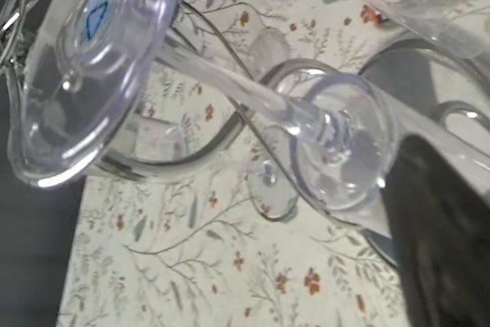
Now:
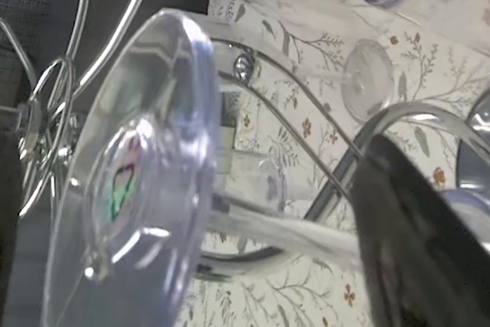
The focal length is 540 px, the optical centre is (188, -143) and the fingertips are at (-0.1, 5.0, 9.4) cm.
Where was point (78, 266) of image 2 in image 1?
[56, 84]
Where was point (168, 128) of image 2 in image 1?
out of view
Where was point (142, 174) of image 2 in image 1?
[113, 11]
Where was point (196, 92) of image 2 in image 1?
out of view
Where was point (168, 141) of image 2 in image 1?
out of view
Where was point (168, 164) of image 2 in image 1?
[134, 11]
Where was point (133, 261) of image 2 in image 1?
[102, 69]
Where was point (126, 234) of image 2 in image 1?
[97, 49]
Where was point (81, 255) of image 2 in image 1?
[59, 78]
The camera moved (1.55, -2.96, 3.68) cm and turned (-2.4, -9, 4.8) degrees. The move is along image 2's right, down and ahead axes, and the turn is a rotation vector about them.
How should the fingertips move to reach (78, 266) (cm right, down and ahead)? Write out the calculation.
Match in image 1: (56, 84)
Lens distortion: small
With the camera's turn undone = (56, 84) rotated by (2.4, 9, -4.8) degrees = (162, 59)
Shift in y = 59 - 266 = -207 px
Pixels from centre = 59 - (-143) = 202 px
Depth = (focal length * move down - pixels from centre * move ahead) / shift = (540 * (-2.96) - 202 * 3.68) / (-207) = (-1598.4 - 743.36) / (-207) = -2341.76 / (-207) = 11.3 cm
Right of the camera: about -2.3 cm
Down from the camera: about 8.0 cm
From the fingertips = (right, down, depth) - fingertips = (-2.3, 8.0, 11.3) - (-0.1, 5.0, 9.4) = (-2.2, 3.0, 1.9) cm
If I closed now, would that point be between the fingertips? no
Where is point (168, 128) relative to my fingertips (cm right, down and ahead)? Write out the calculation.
Match in image 1: out of view, so can't triangulate
Depth by eye: about 11.1 cm
Right of the camera: about -0.4 cm
Down from the camera: about 5.2 cm
From the fingertips = (right, down, depth) - fingertips = (-0.4, 5.2, 11.1) - (-0.1, 5.0, 9.4) = (-0.3, 0.2, 1.7) cm
If I closed now, would that point be between the fingertips? maybe
